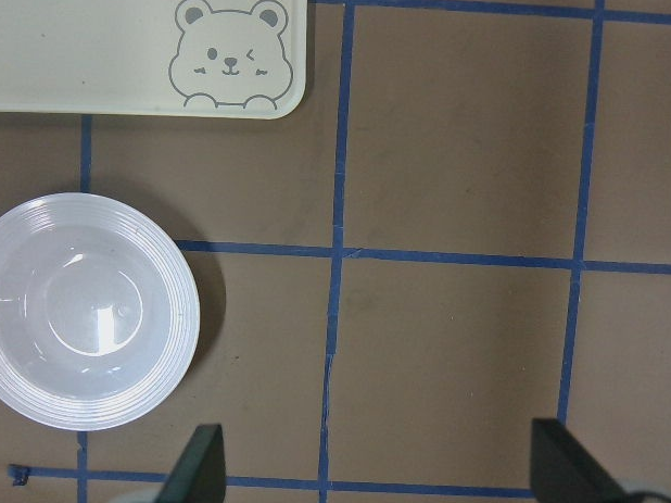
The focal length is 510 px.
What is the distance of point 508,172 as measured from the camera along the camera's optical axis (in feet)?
1.609

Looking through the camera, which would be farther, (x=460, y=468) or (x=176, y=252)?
(x=460, y=468)

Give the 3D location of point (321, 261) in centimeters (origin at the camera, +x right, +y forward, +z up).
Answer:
(-1.3, 49.7, -1.0)

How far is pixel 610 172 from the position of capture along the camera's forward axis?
1.610ft

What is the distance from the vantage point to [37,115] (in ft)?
1.577

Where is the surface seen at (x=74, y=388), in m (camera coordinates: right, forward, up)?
(-0.251, 0.486, -0.132)

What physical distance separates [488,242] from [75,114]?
0.416 meters

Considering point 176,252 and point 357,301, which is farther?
point 357,301

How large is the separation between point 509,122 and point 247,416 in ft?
1.278

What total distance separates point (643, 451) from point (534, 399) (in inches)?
5.08

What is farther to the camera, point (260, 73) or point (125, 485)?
point (125, 485)

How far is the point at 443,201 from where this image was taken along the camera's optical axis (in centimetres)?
49.2

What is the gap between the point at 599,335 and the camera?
1.661 feet

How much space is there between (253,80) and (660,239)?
427 millimetres

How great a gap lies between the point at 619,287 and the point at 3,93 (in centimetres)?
62.6

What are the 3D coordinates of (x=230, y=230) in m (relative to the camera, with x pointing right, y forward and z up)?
(-0.102, 0.493, 0.020)

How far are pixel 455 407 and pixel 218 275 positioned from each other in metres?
0.273

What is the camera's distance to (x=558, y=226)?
496 millimetres

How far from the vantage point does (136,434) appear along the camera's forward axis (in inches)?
20.15

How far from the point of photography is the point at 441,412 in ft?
1.681

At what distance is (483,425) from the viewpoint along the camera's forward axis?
0.514 meters
